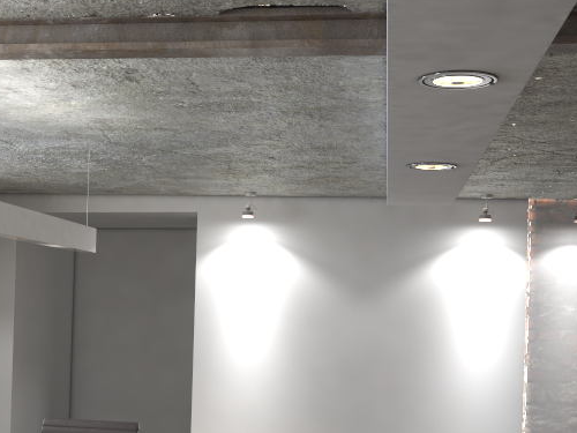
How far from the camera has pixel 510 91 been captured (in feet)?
9.57

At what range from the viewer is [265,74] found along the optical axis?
3.36 meters

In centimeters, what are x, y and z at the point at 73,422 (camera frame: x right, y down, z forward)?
(-102, 98, 476)

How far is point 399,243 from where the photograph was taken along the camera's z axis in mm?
6842

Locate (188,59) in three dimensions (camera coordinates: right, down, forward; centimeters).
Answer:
(-31, -48, 318)

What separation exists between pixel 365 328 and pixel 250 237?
3.22 feet

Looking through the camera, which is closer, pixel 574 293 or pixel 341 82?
pixel 341 82

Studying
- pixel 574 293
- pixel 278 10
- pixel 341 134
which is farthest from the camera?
pixel 574 293

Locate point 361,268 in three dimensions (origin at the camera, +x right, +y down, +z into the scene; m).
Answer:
(0.48, 0.35, 6.85)

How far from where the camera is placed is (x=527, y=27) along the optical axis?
2272mm

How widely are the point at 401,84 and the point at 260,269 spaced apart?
13.6 ft

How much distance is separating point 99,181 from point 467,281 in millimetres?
2468

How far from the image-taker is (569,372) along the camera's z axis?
5042 mm

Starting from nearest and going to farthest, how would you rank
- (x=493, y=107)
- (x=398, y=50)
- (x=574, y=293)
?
(x=398, y=50) → (x=493, y=107) → (x=574, y=293)

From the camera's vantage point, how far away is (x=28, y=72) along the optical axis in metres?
3.38

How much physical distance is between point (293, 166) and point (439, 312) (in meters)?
1.82

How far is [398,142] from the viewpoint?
3.81 m

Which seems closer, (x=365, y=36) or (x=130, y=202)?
(x=365, y=36)

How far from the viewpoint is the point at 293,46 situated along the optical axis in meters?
2.65

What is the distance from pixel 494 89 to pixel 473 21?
68 centimetres

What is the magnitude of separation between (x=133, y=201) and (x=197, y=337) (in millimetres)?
1042

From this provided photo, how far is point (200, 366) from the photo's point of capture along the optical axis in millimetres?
6891

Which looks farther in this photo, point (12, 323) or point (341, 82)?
point (12, 323)
